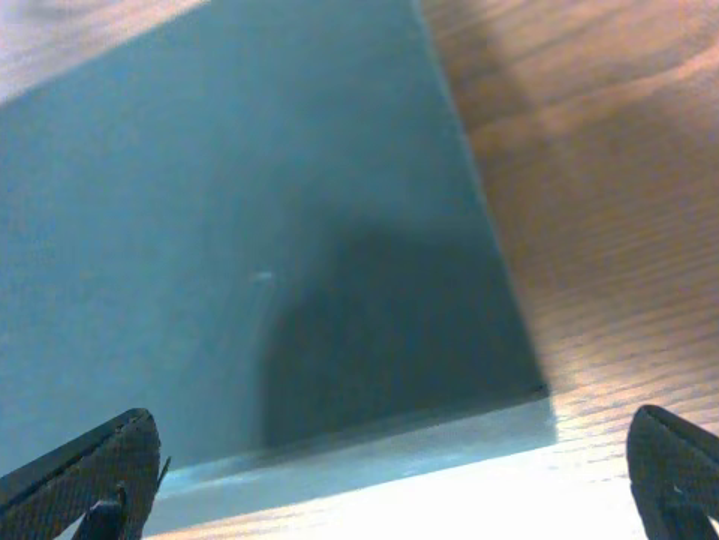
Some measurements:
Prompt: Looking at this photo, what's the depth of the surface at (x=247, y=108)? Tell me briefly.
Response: Seen from the camera, the surface at (x=247, y=108) lies at a depth of 17.2 centimetres.

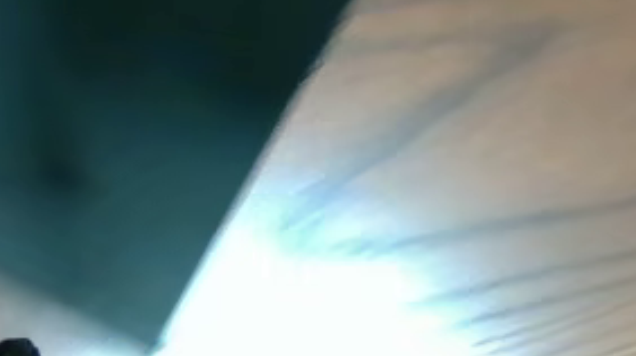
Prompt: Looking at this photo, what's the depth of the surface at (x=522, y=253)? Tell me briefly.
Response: Seen from the camera, the surface at (x=522, y=253) lies at a depth of 24.7 centimetres.

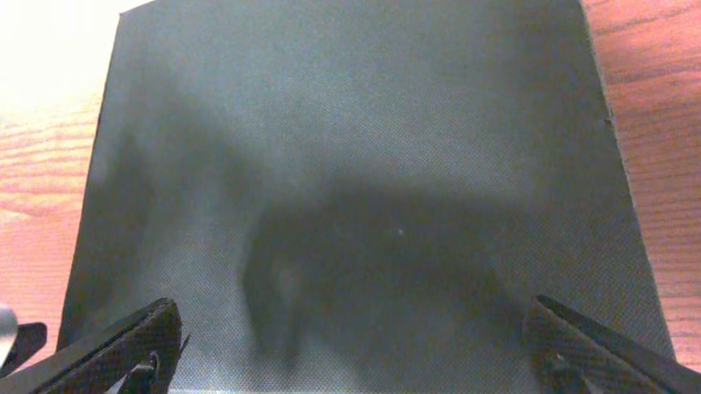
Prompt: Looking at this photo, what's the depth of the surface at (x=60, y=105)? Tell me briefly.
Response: Seen from the camera, the surface at (x=60, y=105) lies at a depth of 32.1 centimetres.

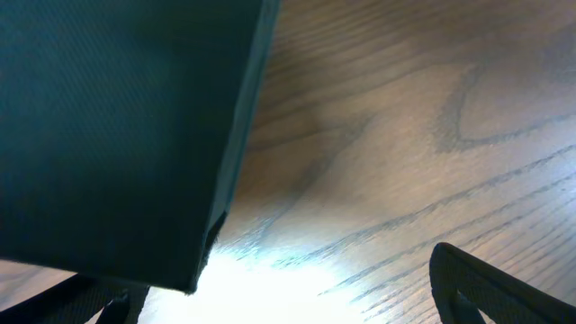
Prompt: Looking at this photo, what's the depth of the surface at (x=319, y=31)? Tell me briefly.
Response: Seen from the camera, the surface at (x=319, y=31) lies at a depth of 17.0 centimetres.

